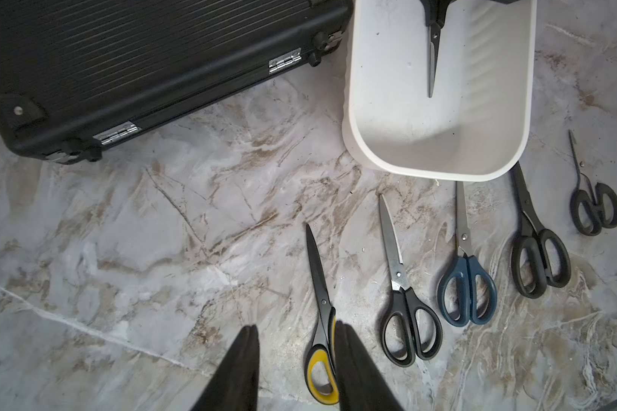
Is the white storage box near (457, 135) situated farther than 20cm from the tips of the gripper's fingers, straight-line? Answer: yep
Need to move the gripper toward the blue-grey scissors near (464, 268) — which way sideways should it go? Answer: right
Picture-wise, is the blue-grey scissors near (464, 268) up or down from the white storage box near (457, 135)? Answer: down
